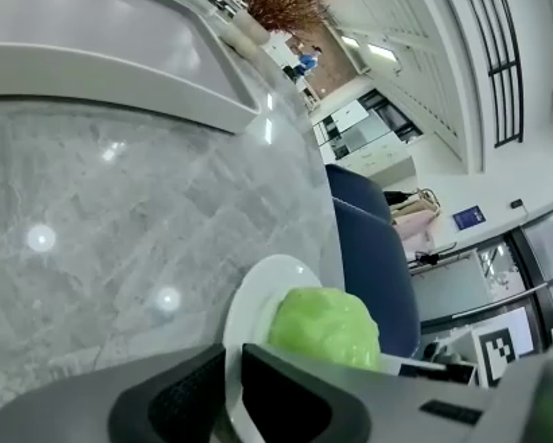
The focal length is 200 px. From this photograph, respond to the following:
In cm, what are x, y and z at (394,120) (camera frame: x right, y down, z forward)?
(292.4, -246.4, 464.0)

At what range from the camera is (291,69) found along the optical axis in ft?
13.57

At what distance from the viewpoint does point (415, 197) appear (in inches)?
105.50

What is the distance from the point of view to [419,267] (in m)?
2.66

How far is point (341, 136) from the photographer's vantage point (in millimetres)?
5139

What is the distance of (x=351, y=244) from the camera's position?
0.40 m

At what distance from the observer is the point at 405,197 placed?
9.231ft

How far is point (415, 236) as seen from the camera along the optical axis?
2.73 metres

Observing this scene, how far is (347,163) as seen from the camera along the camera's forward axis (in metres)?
3.96

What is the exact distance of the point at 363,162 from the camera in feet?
12.28
